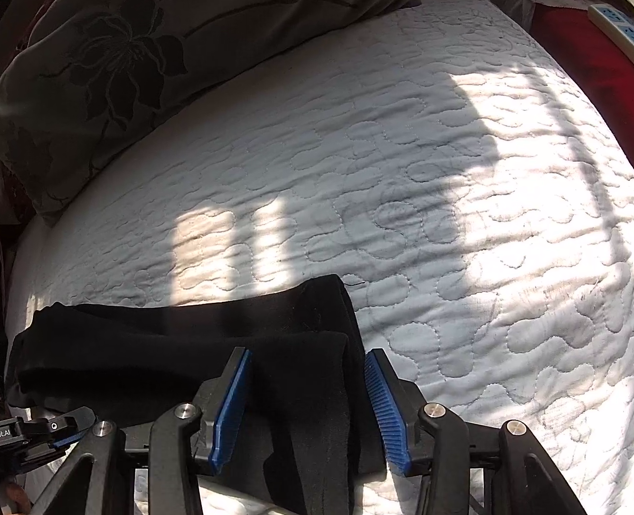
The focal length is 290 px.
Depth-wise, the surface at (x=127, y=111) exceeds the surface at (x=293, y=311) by 11.7cm.
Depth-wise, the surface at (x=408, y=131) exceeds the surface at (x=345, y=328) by 2.6cm.
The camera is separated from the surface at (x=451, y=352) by 11.8cm.
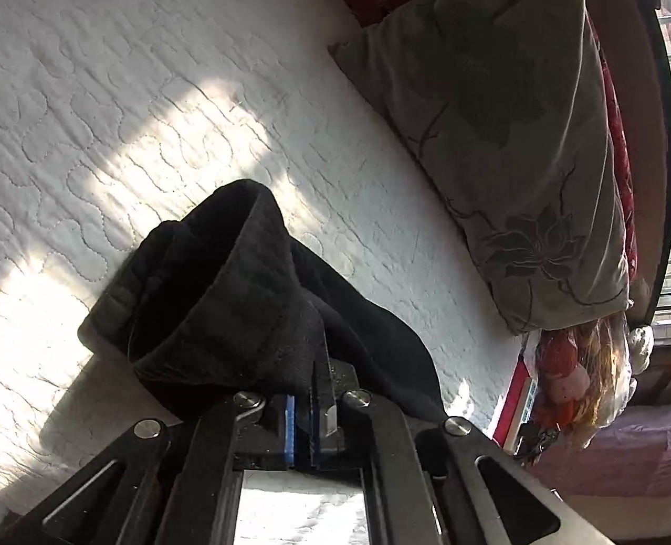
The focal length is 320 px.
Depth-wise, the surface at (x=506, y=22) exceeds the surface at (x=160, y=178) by 5.2cm.
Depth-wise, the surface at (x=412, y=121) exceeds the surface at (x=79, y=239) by 17.1cm.
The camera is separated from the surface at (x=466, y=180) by 34.3cm.
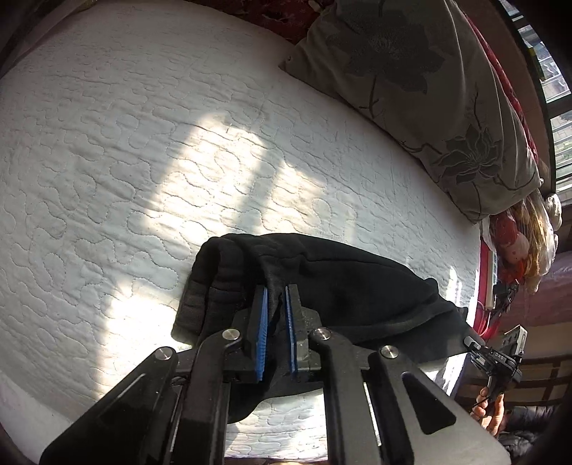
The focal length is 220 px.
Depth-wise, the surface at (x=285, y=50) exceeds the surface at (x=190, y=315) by 11.7cm.
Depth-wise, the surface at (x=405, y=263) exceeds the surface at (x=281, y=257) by 9.3cm.
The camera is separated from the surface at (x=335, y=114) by 24.3cm.
